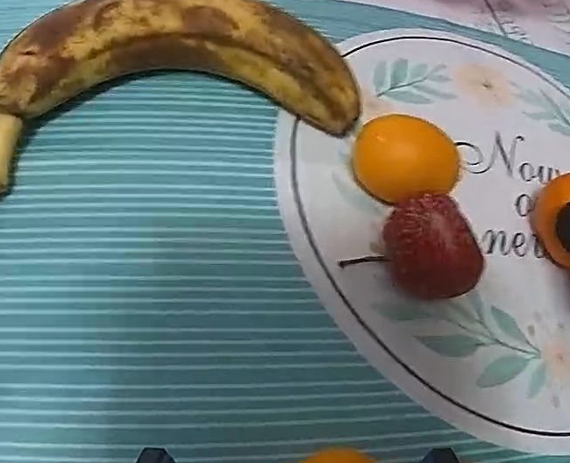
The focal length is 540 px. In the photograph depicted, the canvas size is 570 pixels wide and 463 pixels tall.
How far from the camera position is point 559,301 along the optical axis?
0.188 m

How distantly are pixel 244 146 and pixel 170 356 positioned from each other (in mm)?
82

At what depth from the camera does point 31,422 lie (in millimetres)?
130

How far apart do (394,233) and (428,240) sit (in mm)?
11

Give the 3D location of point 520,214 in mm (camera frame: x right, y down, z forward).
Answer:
(96, -10, 206)

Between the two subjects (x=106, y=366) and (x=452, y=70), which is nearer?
(x=106, y=366)

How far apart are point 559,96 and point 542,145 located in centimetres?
5.0

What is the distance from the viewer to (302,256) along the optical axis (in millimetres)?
174

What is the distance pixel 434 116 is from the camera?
0.224m

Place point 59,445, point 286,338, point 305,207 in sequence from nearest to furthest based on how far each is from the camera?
point 59,445
point 286,338
point 305,207

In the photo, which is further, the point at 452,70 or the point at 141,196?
the point at 452,70

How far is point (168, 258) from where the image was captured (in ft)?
0.539

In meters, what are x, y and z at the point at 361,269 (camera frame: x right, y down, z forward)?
(0.025, 0.012, 0.176)

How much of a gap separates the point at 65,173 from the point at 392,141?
110mm

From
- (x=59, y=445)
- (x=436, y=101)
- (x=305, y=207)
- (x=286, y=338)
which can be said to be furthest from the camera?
(x=436, y=101)

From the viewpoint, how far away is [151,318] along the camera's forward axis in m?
0.153

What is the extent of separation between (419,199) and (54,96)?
128 millimetres

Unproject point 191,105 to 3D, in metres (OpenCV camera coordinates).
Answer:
(-0.035, -0.048, 0.199)

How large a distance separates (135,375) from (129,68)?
115 mm

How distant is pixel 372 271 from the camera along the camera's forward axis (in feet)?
0.579

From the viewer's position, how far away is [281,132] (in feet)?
0.655

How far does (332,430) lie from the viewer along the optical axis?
146 millimetres
